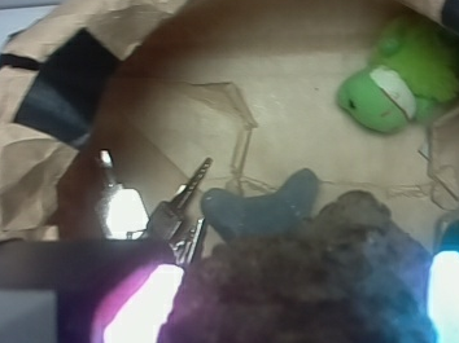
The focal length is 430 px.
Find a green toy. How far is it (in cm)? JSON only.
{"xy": [419, 67], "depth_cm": 20.1}
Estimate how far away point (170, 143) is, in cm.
23.3
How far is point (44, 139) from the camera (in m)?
0.140
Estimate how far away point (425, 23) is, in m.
0.200
